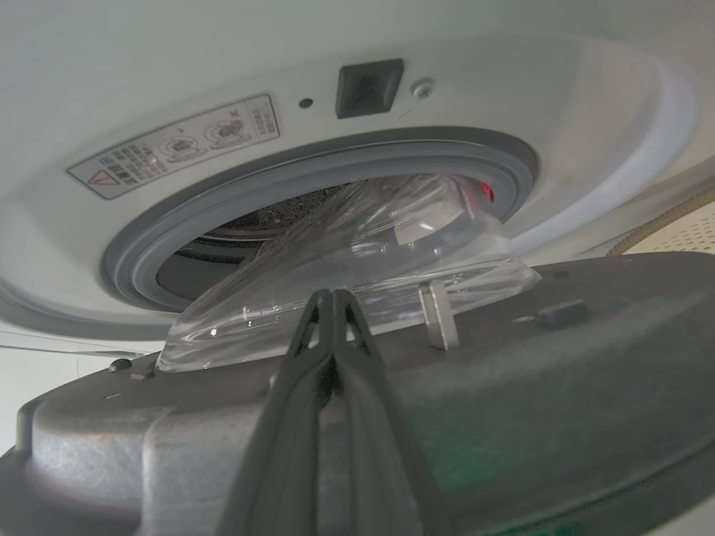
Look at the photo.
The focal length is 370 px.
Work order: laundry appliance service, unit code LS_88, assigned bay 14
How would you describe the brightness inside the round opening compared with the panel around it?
Much darker than the panel
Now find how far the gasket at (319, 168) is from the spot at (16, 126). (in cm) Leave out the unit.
10.1
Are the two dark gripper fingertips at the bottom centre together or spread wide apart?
The fingertips are close together.
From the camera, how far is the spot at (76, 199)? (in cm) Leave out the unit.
13.7
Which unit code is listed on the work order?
The unit code listed is LS_88.
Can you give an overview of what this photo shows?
A gripper points towards the round opening of a pale appliance that looks like a front-loading washing machine. A clear, shiny piece and a large dark grey curved part sit in front of the opening. A label with small diagrams is stuck on the panel beside it.
